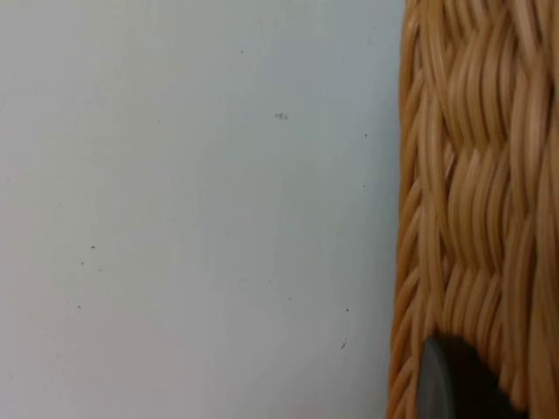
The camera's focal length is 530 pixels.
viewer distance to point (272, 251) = 23.9 cm
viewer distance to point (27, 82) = 18.5 cm
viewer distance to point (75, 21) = 19.2 cm
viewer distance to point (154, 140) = 20.9 cm
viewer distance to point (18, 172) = 18.5 cm
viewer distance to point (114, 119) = 20.1 cm
